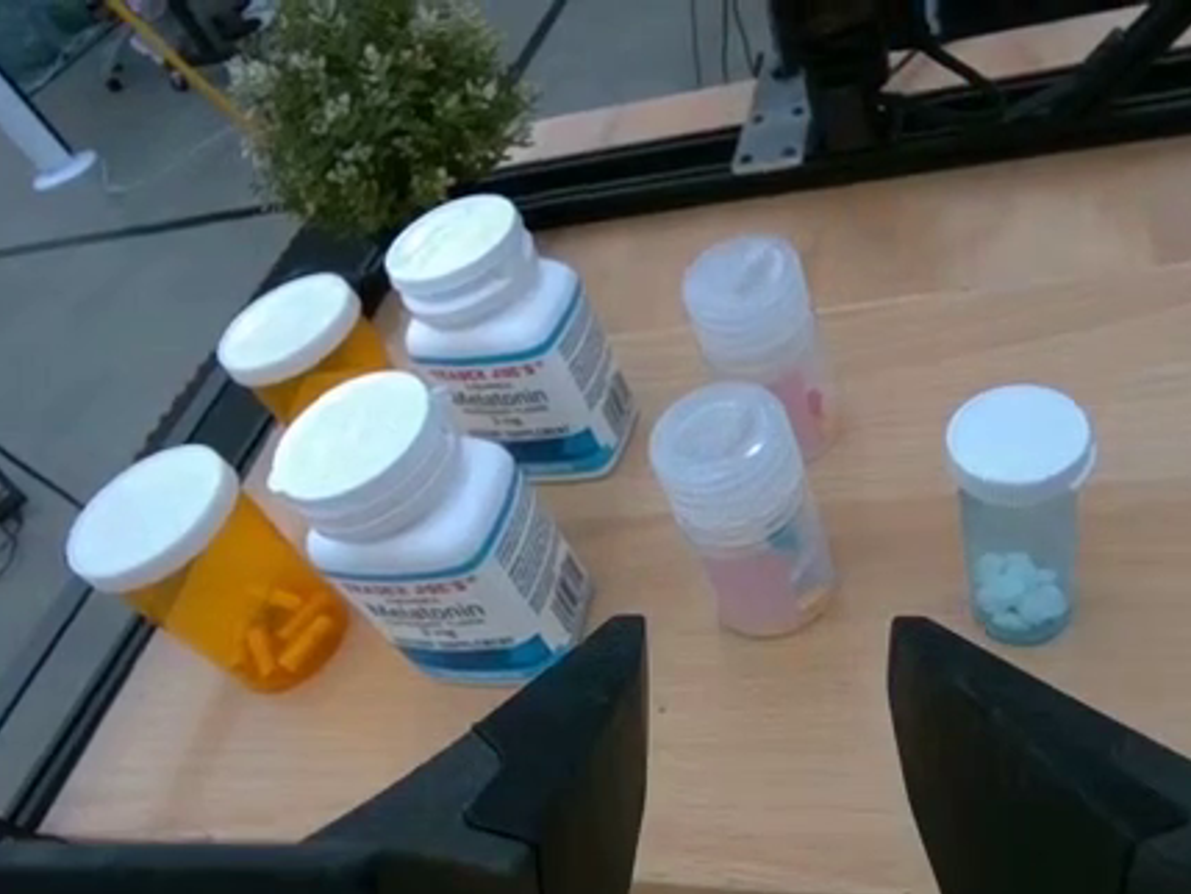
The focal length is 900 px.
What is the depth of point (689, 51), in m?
2.86
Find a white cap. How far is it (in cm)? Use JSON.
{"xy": [148, 526], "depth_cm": 22.5}
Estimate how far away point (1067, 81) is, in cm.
54.9
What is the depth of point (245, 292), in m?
2.68
